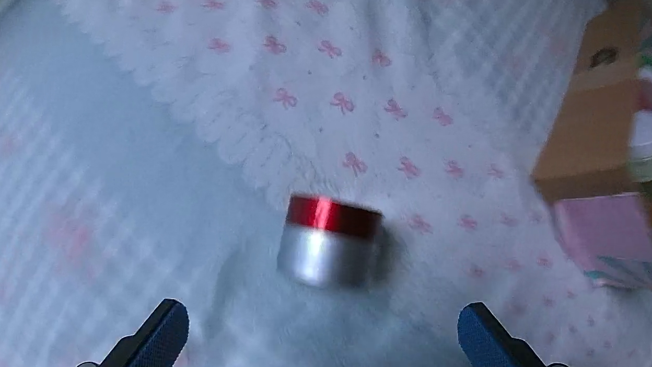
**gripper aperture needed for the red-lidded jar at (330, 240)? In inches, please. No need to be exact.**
around 2 inches

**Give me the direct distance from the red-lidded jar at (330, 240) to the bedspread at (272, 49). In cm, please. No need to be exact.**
around 13 centimeters

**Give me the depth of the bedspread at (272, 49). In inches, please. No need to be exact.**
around 7 inches

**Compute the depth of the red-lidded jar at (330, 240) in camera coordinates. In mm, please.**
around 149 millimeters

